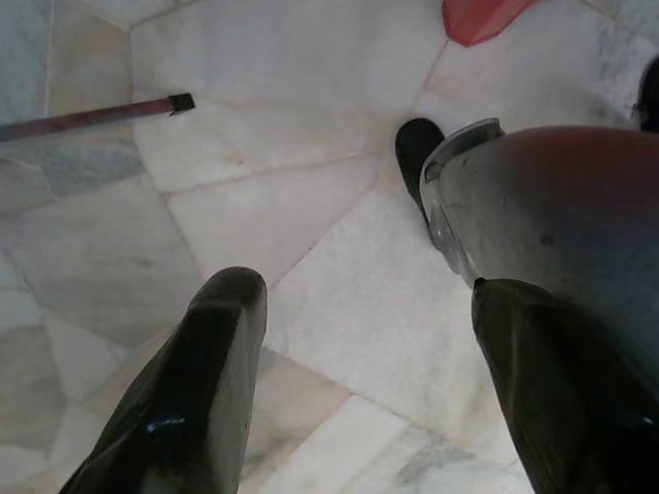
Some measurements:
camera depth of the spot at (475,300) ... 104 millimeters.
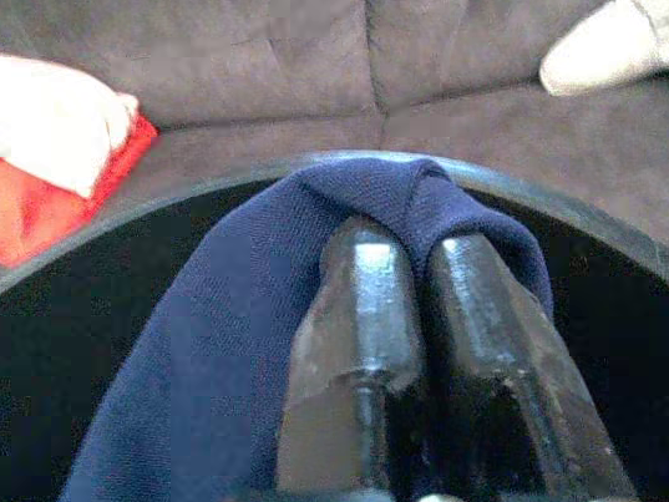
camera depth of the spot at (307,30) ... 767 millimeters.
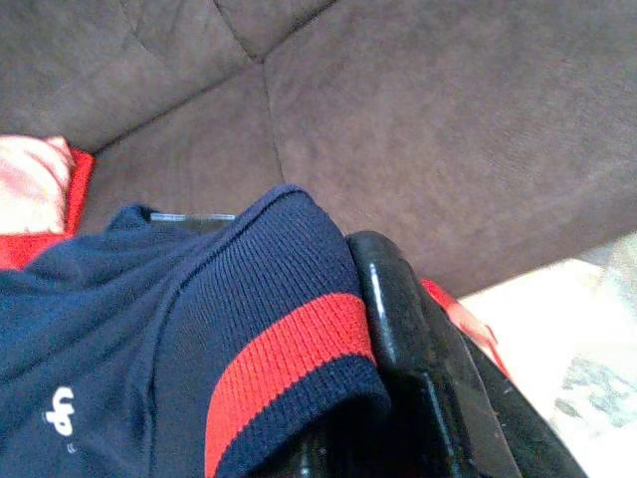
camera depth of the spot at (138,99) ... 755 millimeters.
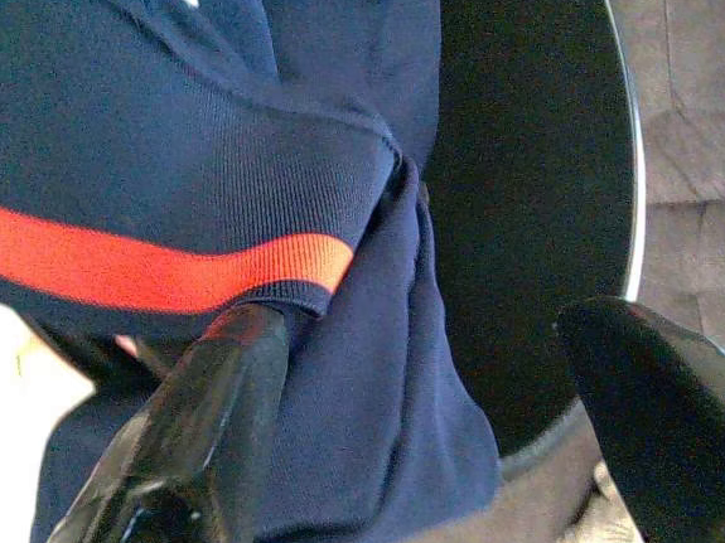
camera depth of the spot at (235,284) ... 110 millimeters.
